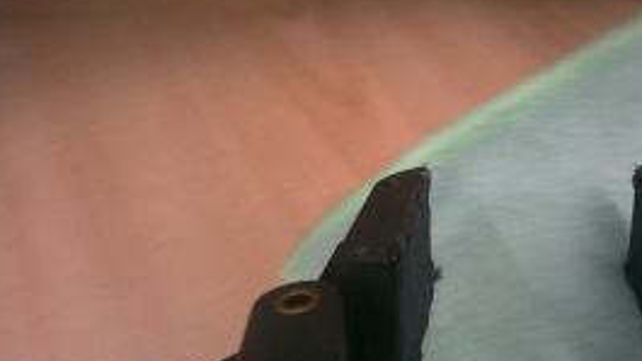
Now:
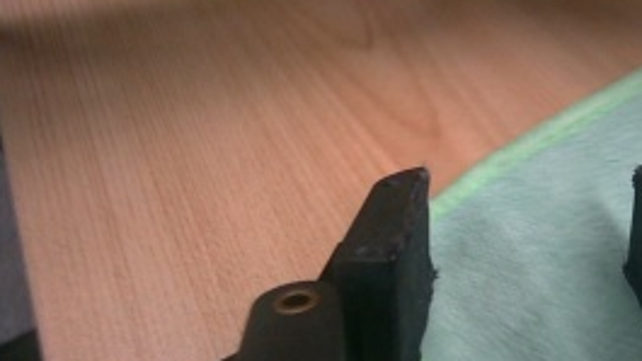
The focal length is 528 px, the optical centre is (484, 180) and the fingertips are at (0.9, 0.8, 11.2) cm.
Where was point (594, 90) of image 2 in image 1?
[531, 72]
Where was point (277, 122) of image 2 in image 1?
[196, 88]
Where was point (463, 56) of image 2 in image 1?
[392, 28]
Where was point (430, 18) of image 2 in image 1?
out of view
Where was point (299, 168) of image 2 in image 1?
[217, 135]
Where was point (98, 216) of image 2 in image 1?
[8, 191]
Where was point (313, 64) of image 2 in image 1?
[236, 31]
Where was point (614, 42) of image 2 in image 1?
[544, 18]
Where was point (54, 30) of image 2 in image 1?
out of view
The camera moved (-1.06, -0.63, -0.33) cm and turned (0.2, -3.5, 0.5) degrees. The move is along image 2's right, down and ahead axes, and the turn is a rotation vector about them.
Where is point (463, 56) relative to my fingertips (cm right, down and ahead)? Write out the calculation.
In image 1: (392, 28)
Lens distortion: small
With the camera's turn undone = (392, 28) rotated by (-0.2, 3.5, -0.5) degrees = (424, 32)
Parallax in x = 424 - 463 = -39 px
Pixels from centre = 424 - 484 = -60 px
Depth = (focal length * move right - pixels from centre * move ahead) / parallax = (528 * (-1.06) - (-60) * (-0.33)) / (-39) = (-559.68 - 19.8) / (-39) = -579.48 / (-39) = 14.9 cm
Right of the camera = (x - centre x) * depth / focal length = (463 - 484) * 14.9 / 528 = -0.6 cm
Down from the camera = (y - centre y) * depth / focal length = (56 - 180) * 14.9 / 528 = -3.5 cm
From the fingertips = (right, down, depth) - fingertips = (-0.6, -3.5, 14.9) - (0.9, 0.8, 11.2) = (-1.5, -4.3, 3.7) cm
Would the fingertips close on that exact spot? no
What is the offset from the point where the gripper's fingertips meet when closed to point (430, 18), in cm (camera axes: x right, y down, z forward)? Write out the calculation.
In image 1: out of view, so can't triangulate
Depth by eye ≈ 16.2 cm
Right of the camera = (x - centre x) * depth / focal length = (430 - 484) * 16.2 / 528 = -1.7 cm
Down from the camera = (y - centre y) * depth / focal length = (18 - 180) * 16.2 / 528 = -5.0 cm
From the fingertips = (right, down, depth) - fingertips = (-1.7, -5.0, 16.2) - (0.9, 0.8, 11.2) = (-2.6, -5.8, 5.0) cm
Would the fingertips close on that exact spot? no
